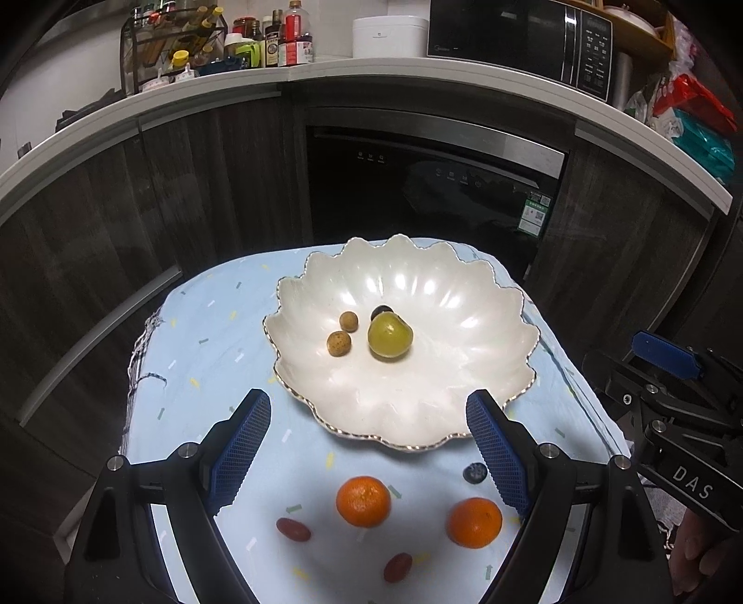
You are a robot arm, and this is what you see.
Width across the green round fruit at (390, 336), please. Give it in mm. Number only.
48
